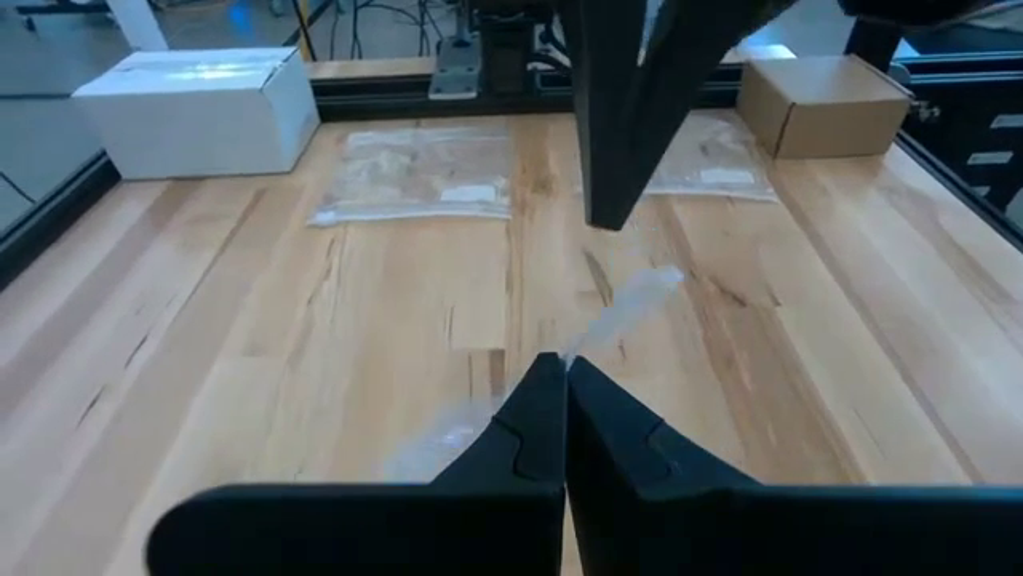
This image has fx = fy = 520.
which of the white label at pixel column 982, row 159 and the white box does the camera see from farther away Answer: Between the white label at pixel column 982, row 159 and the white box, the greater distance from the camera belongs to the white label.
What gripper opening do I need for the white box, in cm? Answer: The breadth of the white box is about 11.3 cm.
